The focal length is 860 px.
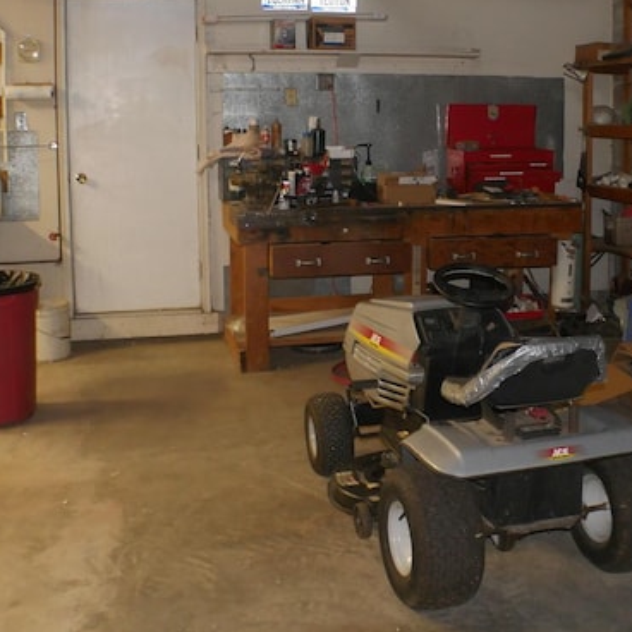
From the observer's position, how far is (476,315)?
9.77 feet

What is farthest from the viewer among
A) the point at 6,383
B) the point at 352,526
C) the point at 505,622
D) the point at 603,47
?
the point at 603,47

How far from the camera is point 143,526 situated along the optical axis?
3.27 metres

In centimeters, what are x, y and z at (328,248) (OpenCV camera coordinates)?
(8, -39, 495)

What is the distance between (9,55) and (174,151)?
3.91 ft

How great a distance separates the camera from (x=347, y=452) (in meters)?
3.44

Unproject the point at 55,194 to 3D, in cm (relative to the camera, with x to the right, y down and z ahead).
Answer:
(-171, -81, 578)

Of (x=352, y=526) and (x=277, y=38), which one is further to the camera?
(x=277, y=38)

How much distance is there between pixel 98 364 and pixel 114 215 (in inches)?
43.0

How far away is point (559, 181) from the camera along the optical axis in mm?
6180

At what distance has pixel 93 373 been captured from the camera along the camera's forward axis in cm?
519

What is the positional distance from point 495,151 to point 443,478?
380cm

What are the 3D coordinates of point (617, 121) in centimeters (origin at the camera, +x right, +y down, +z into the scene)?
(215, -139, 590)

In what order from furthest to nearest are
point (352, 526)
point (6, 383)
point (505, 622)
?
point (6, 383)
point (352, 526)
point (505, 622)

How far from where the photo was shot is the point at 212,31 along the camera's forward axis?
5689 mm

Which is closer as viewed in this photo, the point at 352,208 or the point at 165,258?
the point at 352,208

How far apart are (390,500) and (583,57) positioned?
13.7 ft

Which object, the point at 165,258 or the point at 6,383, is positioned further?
the point at 165,258

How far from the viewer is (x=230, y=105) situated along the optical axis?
574cm

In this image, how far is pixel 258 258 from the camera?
4.88 meters

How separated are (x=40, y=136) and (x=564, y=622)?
4.53 meters

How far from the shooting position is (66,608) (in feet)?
9.03

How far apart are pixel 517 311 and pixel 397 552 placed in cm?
301
